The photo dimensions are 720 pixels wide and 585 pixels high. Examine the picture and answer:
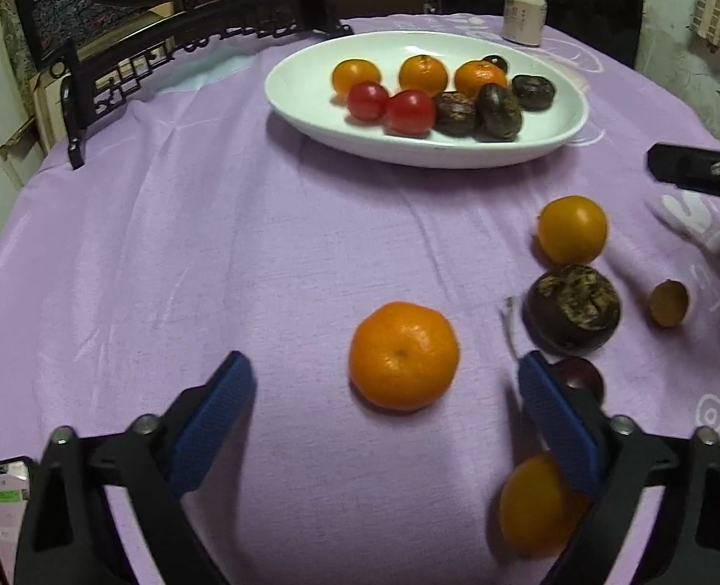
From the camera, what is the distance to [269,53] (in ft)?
1.199

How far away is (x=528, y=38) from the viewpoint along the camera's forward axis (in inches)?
14.07

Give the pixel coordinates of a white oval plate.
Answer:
(295, 87)

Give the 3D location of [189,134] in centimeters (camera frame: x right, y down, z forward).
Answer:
(-15.1, -13.1, 24.8)

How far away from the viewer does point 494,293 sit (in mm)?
146

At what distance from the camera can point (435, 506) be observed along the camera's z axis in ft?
0.328

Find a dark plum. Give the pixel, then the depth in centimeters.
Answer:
(580, 375), 10.0 centimeters

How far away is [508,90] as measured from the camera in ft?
0.594

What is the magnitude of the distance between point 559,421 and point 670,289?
0.109 metres

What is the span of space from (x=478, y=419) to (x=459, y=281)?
63mm

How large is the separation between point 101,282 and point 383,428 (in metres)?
0.177

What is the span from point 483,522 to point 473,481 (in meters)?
0.017

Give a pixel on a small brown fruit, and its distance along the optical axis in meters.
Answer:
(669, 303), 0.114 meters

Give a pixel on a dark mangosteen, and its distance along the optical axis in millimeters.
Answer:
(574, 308), 114 millimeters

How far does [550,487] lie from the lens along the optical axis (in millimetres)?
75

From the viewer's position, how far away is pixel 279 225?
0.177 metres

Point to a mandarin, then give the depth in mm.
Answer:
[404, 355], 106 mm

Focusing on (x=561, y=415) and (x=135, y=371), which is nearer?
(x=561, y=415)

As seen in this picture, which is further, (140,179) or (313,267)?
(140,179)

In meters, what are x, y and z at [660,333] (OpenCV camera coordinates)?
(0.149, 0.026, 0.123)

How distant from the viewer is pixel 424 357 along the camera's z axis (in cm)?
10.5

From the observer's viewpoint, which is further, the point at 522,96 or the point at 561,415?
the point at 522,96
